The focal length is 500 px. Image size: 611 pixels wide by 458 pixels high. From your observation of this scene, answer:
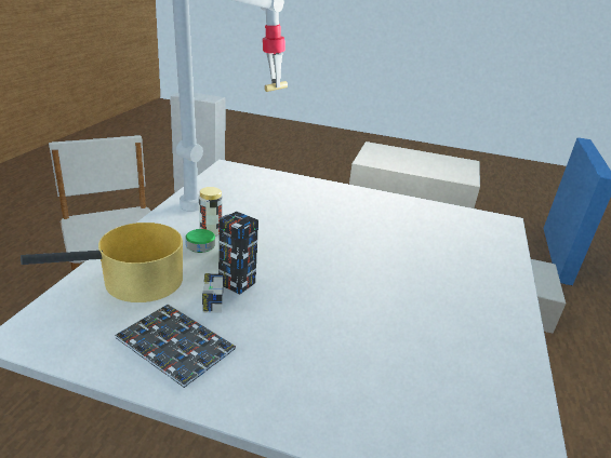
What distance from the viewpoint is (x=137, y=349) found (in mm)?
1052

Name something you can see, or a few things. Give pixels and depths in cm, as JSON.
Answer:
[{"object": "book", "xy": [175, 345], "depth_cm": 107.4}, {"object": "box", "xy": [238, 251], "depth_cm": 120.9}, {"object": "jar", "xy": [210, 209], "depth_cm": 145.4}, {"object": "pot", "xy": [132, 250], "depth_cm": 133.5}]

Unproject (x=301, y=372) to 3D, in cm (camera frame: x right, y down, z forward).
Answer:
(-1.0, 30.1, 105.3)

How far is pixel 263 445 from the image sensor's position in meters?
0.887

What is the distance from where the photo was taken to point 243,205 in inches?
67.18

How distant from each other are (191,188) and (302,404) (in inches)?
34.24

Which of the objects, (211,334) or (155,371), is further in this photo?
(211,334)

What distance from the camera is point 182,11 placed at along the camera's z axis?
4.416 ft

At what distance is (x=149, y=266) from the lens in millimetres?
1159

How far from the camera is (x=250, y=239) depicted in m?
1.222

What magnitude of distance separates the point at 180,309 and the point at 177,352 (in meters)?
0.159

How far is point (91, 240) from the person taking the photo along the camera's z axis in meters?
2.315

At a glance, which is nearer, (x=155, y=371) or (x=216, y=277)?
(x=155, y=371)

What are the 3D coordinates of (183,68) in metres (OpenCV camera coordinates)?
(-0.348, -0.454, 1.421)

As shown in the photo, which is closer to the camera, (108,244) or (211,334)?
(211,334)

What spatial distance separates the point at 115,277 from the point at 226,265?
0.870 feet

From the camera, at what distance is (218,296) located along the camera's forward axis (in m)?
1.173

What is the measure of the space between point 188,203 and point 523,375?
107.2 cm
